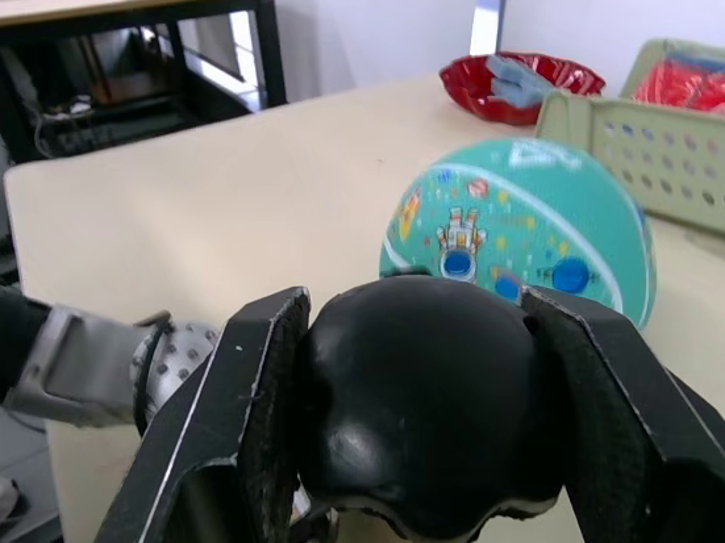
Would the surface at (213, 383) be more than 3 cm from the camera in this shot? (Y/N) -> Y.
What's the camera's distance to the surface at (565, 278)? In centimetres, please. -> 24.0
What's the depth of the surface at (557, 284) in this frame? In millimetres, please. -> 239
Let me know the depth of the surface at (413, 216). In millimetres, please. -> 285
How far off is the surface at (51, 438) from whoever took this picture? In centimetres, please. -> 34.0
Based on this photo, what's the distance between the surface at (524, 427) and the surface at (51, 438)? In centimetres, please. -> 36.6
